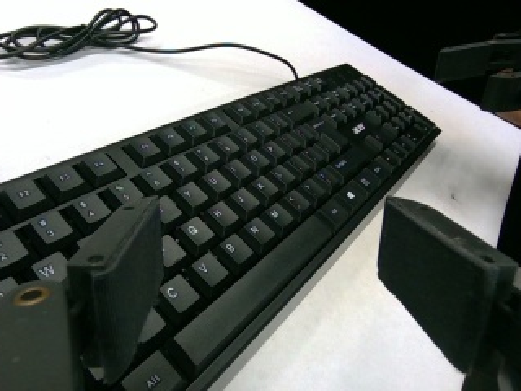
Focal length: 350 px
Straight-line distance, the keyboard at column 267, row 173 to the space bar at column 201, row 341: 0.113 meters.
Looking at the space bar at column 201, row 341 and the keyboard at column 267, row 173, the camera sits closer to the space bar.
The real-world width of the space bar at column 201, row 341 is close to 0.015 meters.
